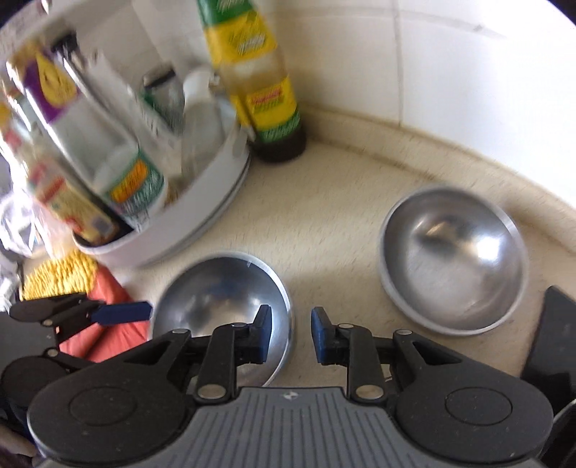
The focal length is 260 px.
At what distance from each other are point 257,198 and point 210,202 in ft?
0.181

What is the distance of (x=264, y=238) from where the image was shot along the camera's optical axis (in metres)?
0.269

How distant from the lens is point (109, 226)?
25.6 centimetres

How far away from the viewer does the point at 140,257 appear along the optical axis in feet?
0.877

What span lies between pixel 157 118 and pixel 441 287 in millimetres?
368

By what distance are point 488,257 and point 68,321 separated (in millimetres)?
317

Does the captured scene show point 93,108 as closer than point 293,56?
Yes

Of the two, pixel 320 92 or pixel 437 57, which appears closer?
pixel 437 57

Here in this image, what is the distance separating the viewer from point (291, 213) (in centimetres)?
27.6

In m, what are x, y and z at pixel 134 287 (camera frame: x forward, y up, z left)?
(0.283, -0.047, 0.187)

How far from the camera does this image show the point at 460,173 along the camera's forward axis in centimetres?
22.1

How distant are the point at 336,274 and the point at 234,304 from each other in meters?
0.097

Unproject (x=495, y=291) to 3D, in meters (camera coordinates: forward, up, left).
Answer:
(0.148, -0.031, -0.147)

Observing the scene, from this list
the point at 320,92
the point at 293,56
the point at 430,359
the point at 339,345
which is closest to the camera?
the point at 430,359

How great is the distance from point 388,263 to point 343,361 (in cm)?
10.1

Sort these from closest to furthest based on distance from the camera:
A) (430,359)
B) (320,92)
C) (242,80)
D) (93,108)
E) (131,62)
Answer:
(430,359)
(93,108)
(242,80)
(320,92)
(131,62)

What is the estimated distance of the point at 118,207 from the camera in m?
0.212

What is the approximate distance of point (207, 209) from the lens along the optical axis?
277mm

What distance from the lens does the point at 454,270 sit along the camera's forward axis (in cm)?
18.0

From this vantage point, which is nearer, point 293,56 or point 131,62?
point 293,56

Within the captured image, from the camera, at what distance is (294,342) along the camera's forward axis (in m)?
0.209

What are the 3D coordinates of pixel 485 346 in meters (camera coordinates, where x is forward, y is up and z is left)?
(0.162, -0.079, -0.158)

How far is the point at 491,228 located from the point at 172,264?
0.312m
